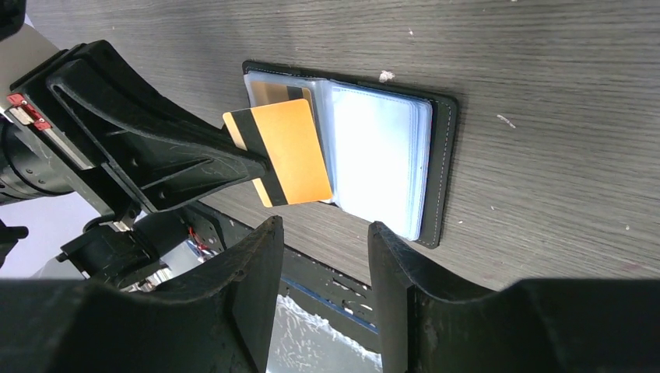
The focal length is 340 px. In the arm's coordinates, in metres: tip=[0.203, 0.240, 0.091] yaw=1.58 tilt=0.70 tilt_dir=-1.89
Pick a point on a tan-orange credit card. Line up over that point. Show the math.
Tan-orange credit card: pixel (271, 128)
Going straight down, the gripper lands at: (402, 159)
Offset right in the picture: about -0.080 m
Offset up in the picture: about 0.003 m
Picture right, in the arm's axes = (cos(yaw), sin(yaw)) = (cos(1.58), sin(1.58)) = (-0.009, 1.000)
Picture up, in the arm's axes = (-sin(yaw), cos(yaw)) = (-1.000, -0.009)
Move = offset right * picture right + offset up * picture up = -0.080 * (-0.009, 1.000) + 0.003 * (-1.000, -0.009) = (-0.002, -0.080) m
New position = tip + move = (0.203, 0.240) + (-0.002, -0.080) = (0.201, 0.160) m
Length of the move = sqrt((-0.002)^2 + (-0.080)^2) = 0.080 m
Lined up to begin with (within 0.02 m)? 0.080 >= 0.02, so no
